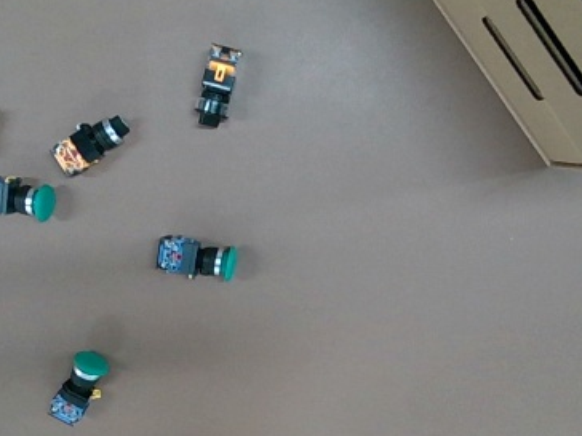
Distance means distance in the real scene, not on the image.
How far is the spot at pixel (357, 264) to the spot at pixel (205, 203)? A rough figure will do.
About 7 inches apart.
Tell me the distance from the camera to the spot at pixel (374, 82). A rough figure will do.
It's roughly 25 inches from the lens.
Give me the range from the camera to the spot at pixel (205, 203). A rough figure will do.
25 inches or so.
